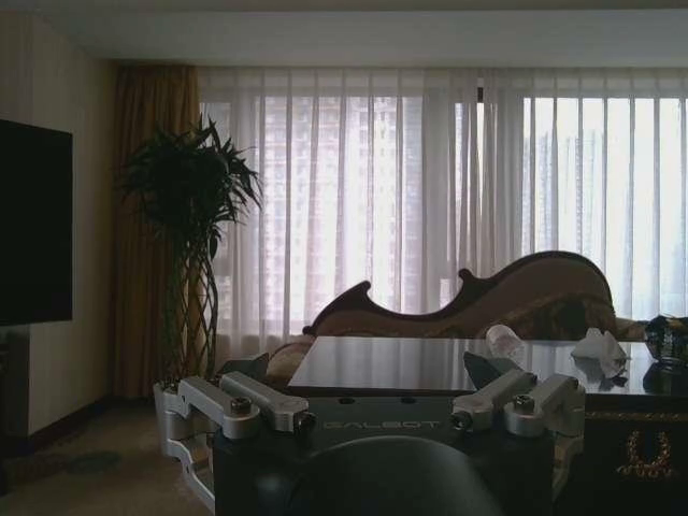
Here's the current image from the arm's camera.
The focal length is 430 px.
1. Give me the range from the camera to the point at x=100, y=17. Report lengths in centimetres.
212.2 centimetres.
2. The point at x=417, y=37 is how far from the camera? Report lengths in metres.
2.313 metres.
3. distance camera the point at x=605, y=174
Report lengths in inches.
113.3 inches.
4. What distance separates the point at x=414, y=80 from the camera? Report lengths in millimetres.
2895 millimetres.
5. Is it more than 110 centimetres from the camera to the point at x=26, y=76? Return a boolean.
True
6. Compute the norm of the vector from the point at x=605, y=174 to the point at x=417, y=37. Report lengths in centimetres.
163.4 centimetres.
